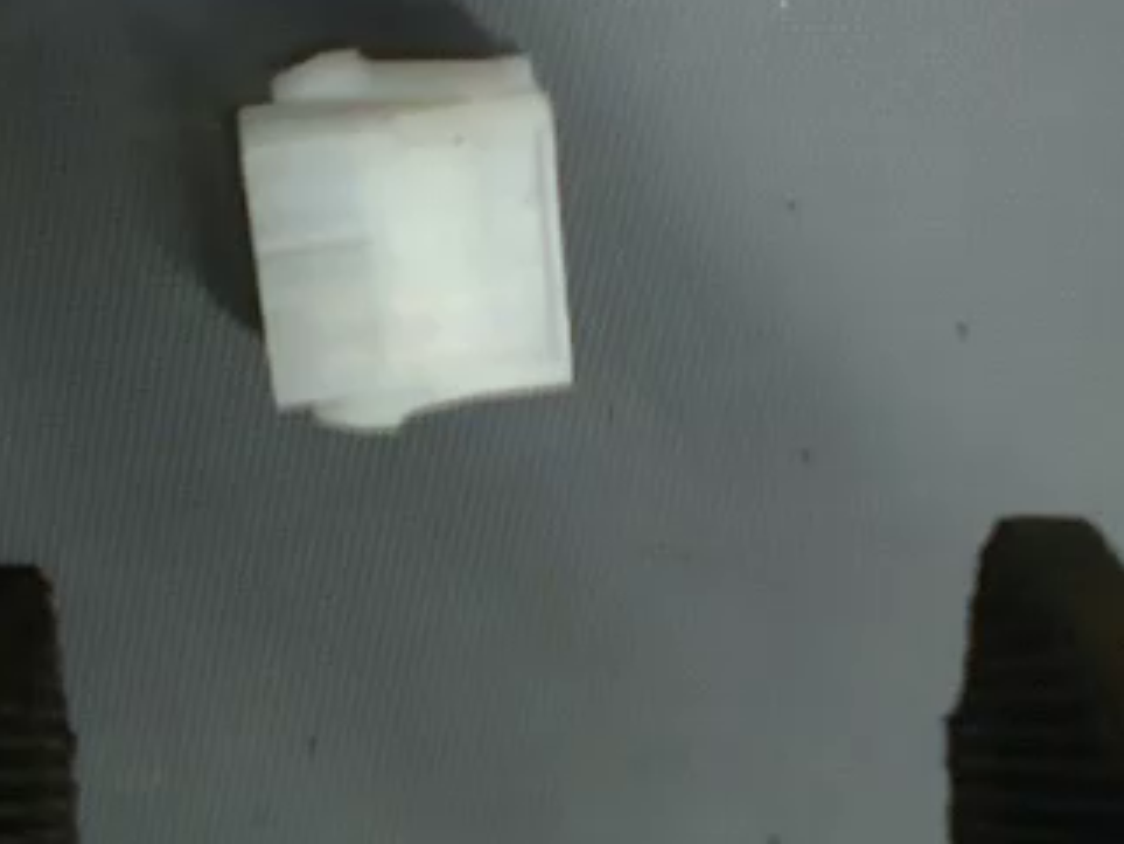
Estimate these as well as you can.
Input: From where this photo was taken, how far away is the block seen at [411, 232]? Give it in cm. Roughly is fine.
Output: 16 cm
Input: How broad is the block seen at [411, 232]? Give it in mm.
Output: 24 mm
